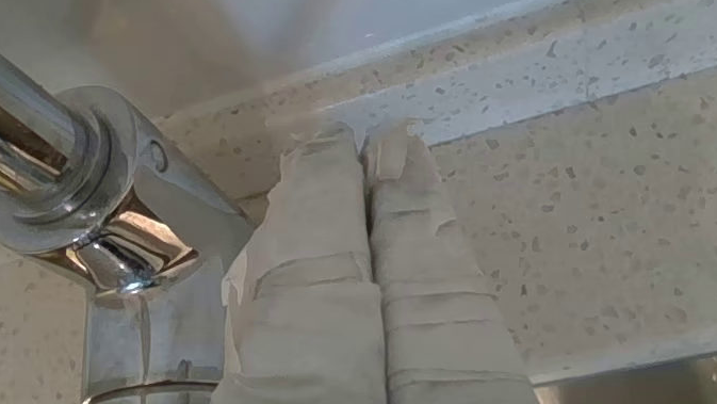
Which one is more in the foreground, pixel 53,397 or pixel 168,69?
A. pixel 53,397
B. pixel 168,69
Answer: B.
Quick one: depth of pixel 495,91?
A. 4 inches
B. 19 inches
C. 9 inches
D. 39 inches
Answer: C.
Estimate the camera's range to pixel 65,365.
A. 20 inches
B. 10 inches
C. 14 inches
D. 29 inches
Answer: B.
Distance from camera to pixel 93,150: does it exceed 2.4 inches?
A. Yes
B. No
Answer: A.
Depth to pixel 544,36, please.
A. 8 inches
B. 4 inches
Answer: A.
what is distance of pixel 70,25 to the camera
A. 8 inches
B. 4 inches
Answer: A.
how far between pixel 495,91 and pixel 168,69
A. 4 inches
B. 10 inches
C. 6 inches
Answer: A.
